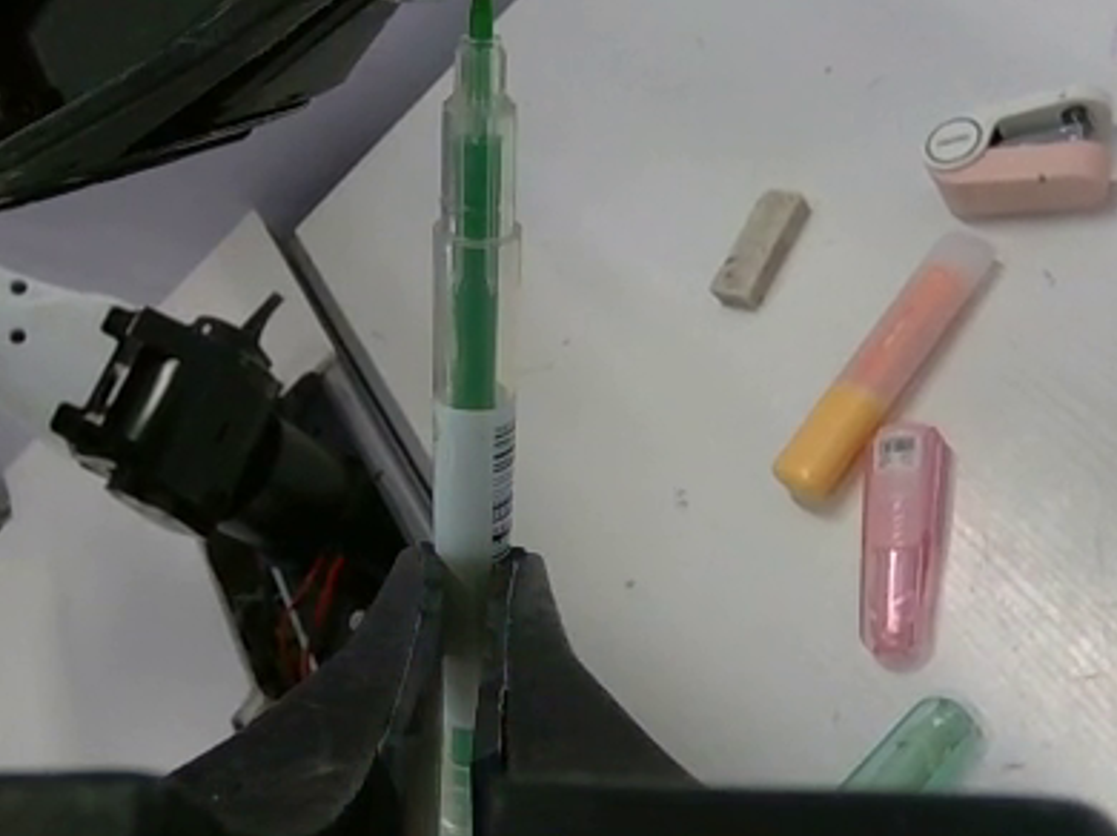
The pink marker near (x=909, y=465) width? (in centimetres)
About 2.6 centimetres
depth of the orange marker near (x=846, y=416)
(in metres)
About 0.412 metres
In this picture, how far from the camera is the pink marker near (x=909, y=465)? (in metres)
About 0.390 metres
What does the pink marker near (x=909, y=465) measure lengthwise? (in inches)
About 3.3 inches
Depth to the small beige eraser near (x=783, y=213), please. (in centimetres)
About 48.5 centimetres
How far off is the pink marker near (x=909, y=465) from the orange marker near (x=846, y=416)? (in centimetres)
About 3.2 centimetres
